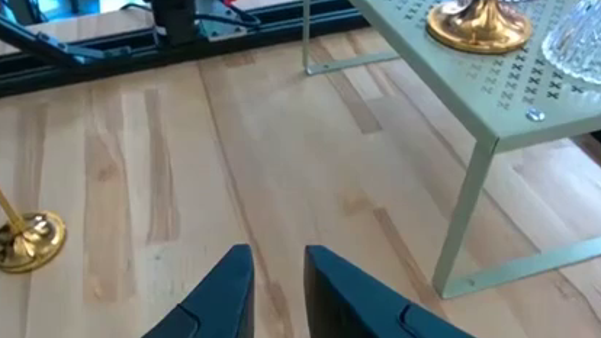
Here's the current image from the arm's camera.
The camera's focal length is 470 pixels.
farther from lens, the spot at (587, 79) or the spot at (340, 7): spot at (340, 7)
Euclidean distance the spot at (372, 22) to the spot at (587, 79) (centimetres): 14.6
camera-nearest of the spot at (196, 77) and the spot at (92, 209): spot at (92, 209)
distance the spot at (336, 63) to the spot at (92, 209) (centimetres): 33.6
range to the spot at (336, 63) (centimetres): 59.2
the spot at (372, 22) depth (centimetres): 37.1
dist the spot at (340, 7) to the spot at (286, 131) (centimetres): 25.2
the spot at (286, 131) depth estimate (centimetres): 50.2
